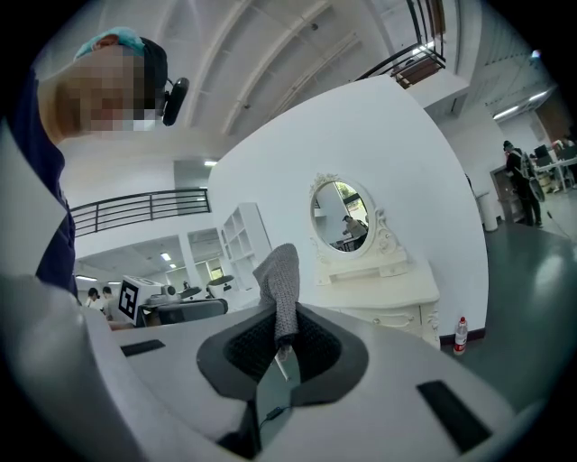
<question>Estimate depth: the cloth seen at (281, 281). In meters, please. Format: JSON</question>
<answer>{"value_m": 0.11}</answer>
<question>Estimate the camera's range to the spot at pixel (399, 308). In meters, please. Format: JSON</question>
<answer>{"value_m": 0.43}</answer>
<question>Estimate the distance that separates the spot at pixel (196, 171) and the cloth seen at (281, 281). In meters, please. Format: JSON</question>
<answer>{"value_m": 4.37}</answer>
